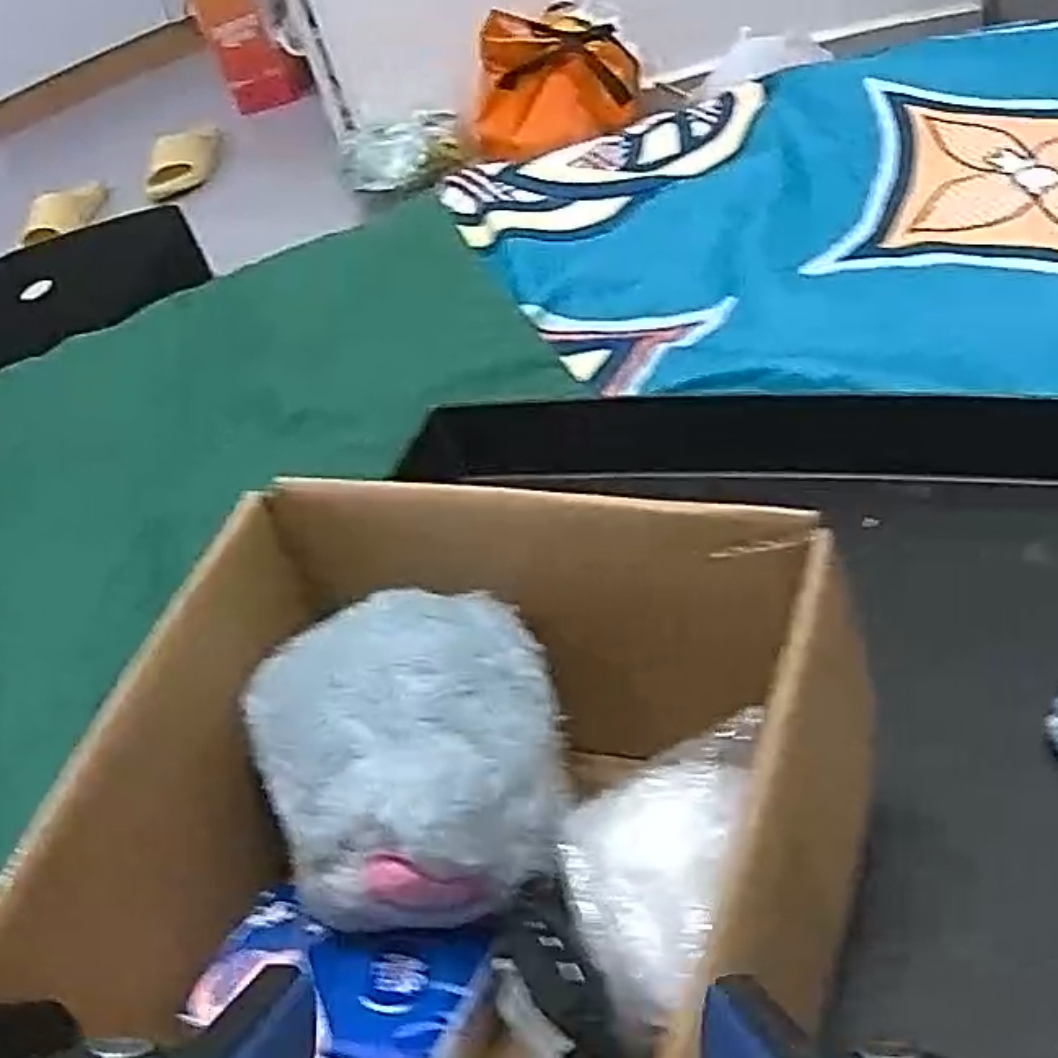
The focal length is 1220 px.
What's the minimum gripper opening that fits around the grey plush toy? Tell me briefly.
Answer:
Looks like 6.9 cm.
Could you work out the distance between the patterned blue cover at <1019, 206> and the blue tissue pack at <403, 1000>? Tell me briefly.
Answer:
It comes to 42.8 cm.
Say which is nearer to the lens: the grey plush toy or the patterned blue cover at <1019, 206>. Tell me briefly.
Answer:
Closer: the grey plush toy
How far from the camera would you say the blue tissue pack at <403, 1000> is? Tell me briefly.
Answer:
Close to 27.9 cm.
